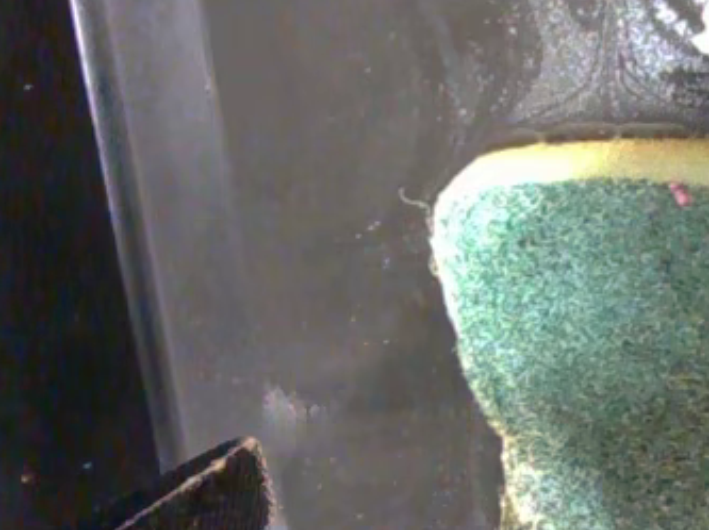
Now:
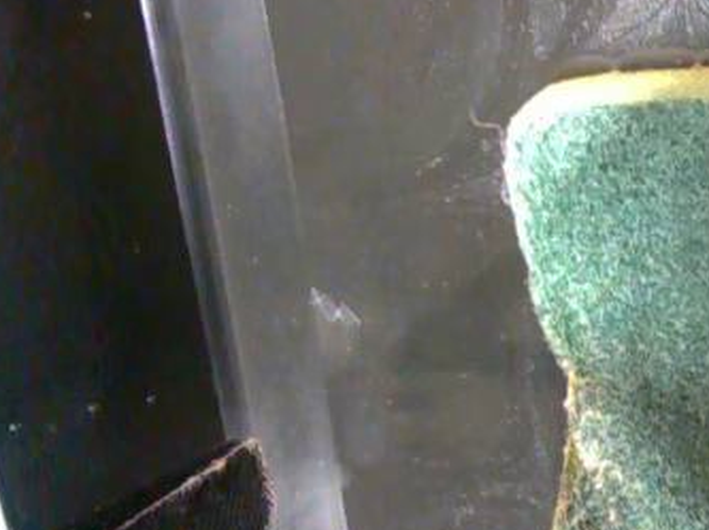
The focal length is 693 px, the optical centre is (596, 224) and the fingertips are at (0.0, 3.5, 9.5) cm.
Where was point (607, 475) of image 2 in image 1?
[541, 528]
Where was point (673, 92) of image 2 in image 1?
[588, 171]
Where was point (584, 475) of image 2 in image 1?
[519, 529]
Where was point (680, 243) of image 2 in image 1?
[595, 312]
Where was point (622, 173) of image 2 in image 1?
[540, 248]
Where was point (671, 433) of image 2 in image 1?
[596, 487]
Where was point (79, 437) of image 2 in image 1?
[12, 506]
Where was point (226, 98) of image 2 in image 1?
[170, 163]
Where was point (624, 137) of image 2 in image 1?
[541, 215]
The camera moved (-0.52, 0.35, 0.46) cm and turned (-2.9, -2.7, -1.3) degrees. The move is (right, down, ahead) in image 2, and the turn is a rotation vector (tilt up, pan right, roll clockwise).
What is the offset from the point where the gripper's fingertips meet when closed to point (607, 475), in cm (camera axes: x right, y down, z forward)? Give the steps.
Same point in image 1: (541, 528)
Lens distortion: small
Without the rotation = (541, 528) rotated by (2.9, 2.7, 1.3) degrees = (568, 485)
Shift in x = 568 − 607 = -39 px
Pixels from centre = 568 − 596 = -28 px
Depth = (focal length × move right − pixels from centre × move ahead) ÷ shift = (693 × (-0.52) − (-28) × 0.46) ÷ (-39) = (-360.36 − (-12.88)) ÷ (-39) = -347.48 ÷ (-39) = 8.9 cm
Right of the camera = (x − centre x) × depth ÷ focal length = (607 − 596) × 8.9 ÷ 693 = 0.1 cm
Down from the camera = (y − centre y) × depth ÷ focal length = (475 − 224) × 8.9 ÷ 693 = 3.2 cm
Offset = (right, down, depth) − fingertips = (0.1, 3.2, 8.9) − (0.0, 3.5, 9.5) = (0.1, -0.3, -0.6) cm
Is that point where the fingertips would close? yes
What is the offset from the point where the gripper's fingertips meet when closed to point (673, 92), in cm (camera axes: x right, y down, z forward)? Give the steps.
Same point in image 1: (588, 171)
Lens distortion: small
Without the rotation = (588, 171) rotated by (2.9, 2.7, 1.3) degrees = (622, 136)
Shift in x = 622 − 673 = -51 px
Pixels from centre = 622 − 596 = 26 px
Depth = (focal length × move right − pixels from centre × move ahead) ÷ shift = (693 × (-0.52) − 26 × 0.46) ÷ (-51) = (-360.36 − 11.96) ÷ (-51) = -372.32 ÷ (-51) = 7.3 cm
Right of the camera = (x − centre x) × depth ÷ focal length = (673 − 596) × 7.3 ÷ 693 = 0.8 cm
Down from the camera = (y − centre y) × depth ÷ focal length = (92 − 224) × 7.3 ÷ 693 = -1.4 cm
Offset = (right, down, depth) − fingertips = (0.8, -1.4, 7.3) − (0.0, 3.5, 9.5) = (0.8, -4.9, -2.2) cm
Is that point where the fingertips would close? no
